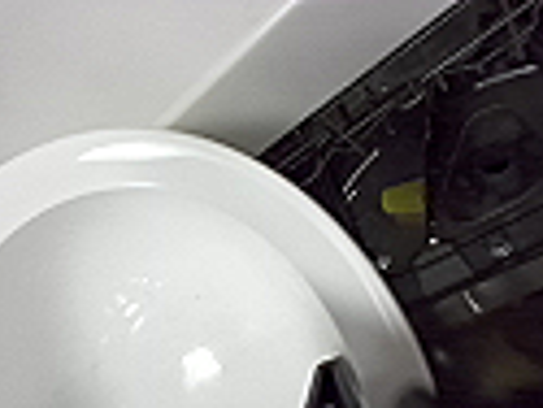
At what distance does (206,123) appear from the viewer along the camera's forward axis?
0.18m

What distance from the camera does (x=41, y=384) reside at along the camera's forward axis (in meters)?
0.17

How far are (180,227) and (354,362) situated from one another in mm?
87

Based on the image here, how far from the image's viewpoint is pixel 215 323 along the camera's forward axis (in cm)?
16.8

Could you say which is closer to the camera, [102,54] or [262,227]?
[262,227]

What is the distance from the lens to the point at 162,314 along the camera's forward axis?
0.557ft

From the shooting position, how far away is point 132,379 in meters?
0.17

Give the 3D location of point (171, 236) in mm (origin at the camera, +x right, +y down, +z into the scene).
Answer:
(-42, 14, 169)

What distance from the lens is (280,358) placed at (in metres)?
0.16

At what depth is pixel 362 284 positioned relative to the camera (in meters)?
0.13

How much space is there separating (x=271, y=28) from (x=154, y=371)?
14.9 centimetres

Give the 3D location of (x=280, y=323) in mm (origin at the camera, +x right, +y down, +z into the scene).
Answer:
(4, 50, 163)

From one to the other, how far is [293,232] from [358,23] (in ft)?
0.29

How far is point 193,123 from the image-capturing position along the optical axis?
0.18 m

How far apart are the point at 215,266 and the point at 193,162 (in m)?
0.05

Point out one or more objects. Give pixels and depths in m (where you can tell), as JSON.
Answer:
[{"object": "dark rack", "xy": [506, 162]}, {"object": "bowl", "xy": [145, 284], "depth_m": 0.171}]
